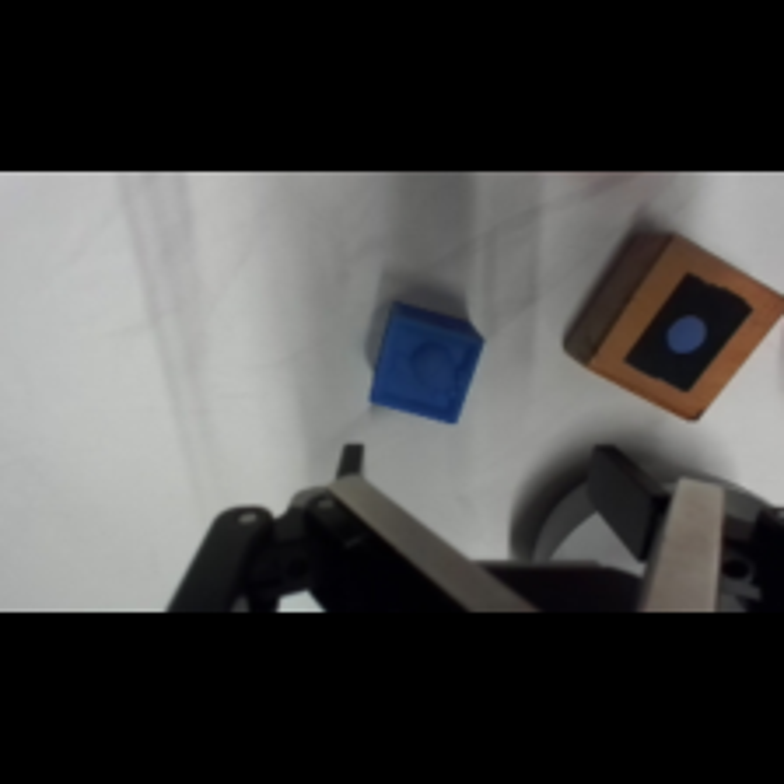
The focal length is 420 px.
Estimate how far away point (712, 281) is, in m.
0.24
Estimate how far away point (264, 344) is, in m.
0.29
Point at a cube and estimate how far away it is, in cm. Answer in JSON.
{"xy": [425, 362], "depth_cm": 24.6}
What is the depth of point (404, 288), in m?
0.28
